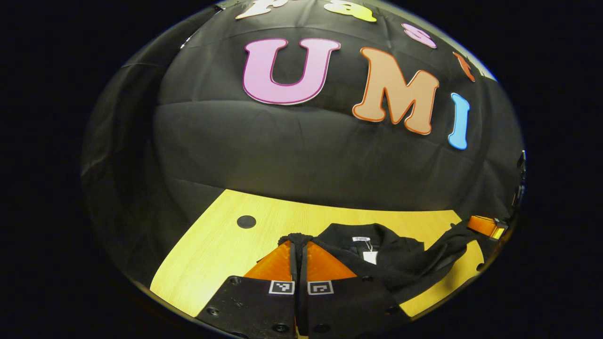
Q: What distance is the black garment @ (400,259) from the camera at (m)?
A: 0.237
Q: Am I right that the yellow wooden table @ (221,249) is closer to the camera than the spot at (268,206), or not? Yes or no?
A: Yes
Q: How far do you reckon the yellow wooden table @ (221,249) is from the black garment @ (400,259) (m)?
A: 0.419
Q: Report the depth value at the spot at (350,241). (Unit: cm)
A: 32.4
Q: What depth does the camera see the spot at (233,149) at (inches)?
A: 17.1
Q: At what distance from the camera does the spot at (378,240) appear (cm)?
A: 31.7
